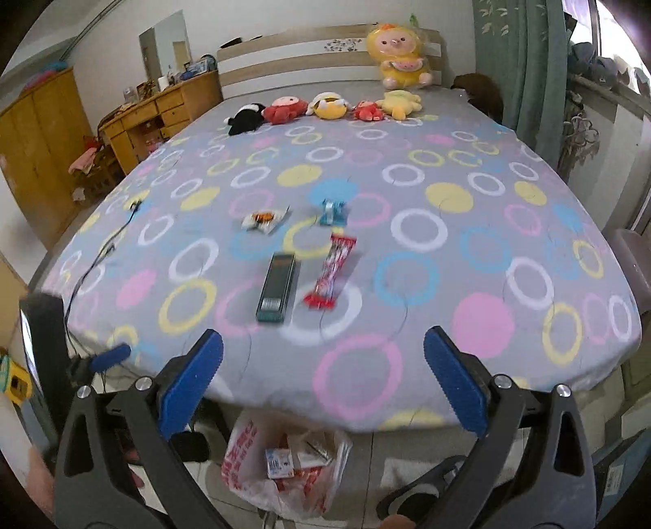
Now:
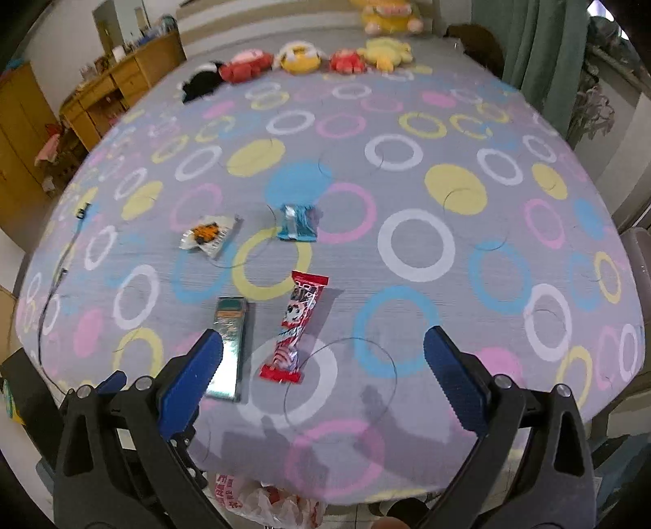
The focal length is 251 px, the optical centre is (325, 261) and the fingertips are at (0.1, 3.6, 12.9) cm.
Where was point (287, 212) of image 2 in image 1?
[327, 205]
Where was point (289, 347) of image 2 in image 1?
[328, 279]
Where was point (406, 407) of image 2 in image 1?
[416, 329]
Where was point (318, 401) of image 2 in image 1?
[347, 321]
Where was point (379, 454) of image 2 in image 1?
[396, 367]
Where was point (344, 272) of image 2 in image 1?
[366, 242]
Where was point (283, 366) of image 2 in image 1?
[323, 291]
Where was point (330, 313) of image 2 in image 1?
[356, 266]
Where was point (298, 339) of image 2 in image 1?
[334, 276]
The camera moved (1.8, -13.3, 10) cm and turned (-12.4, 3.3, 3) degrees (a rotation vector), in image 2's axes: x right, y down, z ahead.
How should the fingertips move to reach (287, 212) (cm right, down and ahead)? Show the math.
In image 1: (327, 205)
Lens distortion: small
With the camera's turn undone = (327, 205) rotated by (12.4, -3.3, -3) degrees = (307, 144)
Parallax in y = 144 − 212 = -68 px
Pixels from centre = 144 − 261 = -117 px
Depth = (focal length × move down − pixels from centre × move ahead) ÷ parallax = (251 × (-13.3) − (-117) × 10) ÷ (-68) = (-3338.3 − (-1170)) ÷ (-68) = -2168.3 ÷ (-68) = 31.9 cm
Right of the camera ≈ -4.9 cm
Down from the camera ≈ -6.4 cm
Offset = (right, down, depth) − fingertips = (-4.9, -6.4, 31.9) − (0.1, 3.6, 12.9) = (-5.0, -10.0, 19.0) cm
Between the fingers? no
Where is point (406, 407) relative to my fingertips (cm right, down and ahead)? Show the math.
In image 1: (416, 329)
Lens distortion: too large to triangulate
Estimated depth ≈ 21.2 cm
Right of the camera ≈ 8.1 cm
Down from the camera ≈ 14.8 cm
Offset = (right, down, depth) − fingertips = (8.1, 14.8, 21.2) − (0.1, 3.6, 12.9) = (8.0, 11.2, 8.3) cm
Between the fingers? no
